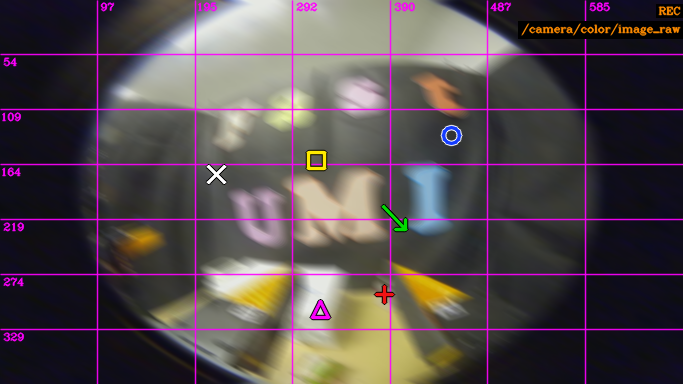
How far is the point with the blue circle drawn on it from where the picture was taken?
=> 60.7 cm
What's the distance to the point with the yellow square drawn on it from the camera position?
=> 70.6 cm
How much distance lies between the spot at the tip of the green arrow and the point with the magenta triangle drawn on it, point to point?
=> 47.9 cm
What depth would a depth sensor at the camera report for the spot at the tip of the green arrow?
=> 65.9 cm
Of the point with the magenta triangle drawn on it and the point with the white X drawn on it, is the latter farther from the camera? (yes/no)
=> yes
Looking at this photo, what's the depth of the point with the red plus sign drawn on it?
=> 53.3 cm
